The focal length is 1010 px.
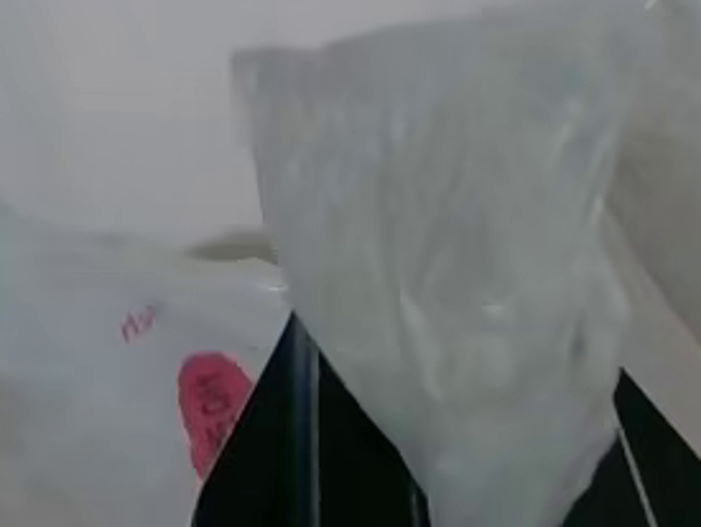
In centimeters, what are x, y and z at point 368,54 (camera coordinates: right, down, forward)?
(0.1, -1.7, 8.0)

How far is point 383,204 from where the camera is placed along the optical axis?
0.072 meters

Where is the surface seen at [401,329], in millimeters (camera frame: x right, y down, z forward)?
(3, 4, 68)

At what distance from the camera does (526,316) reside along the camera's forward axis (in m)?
0.068

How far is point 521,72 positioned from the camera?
78 mm

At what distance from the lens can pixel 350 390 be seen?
0.067 m

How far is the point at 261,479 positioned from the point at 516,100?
0.034 meters

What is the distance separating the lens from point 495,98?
0.249ft

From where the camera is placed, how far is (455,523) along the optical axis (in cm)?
6.4

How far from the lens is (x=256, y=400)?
7.0 cm

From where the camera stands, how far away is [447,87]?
0.076 meters

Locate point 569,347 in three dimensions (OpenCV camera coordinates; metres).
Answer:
(0.014, 0.005, 0.068)

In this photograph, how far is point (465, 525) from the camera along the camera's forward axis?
6.4cm
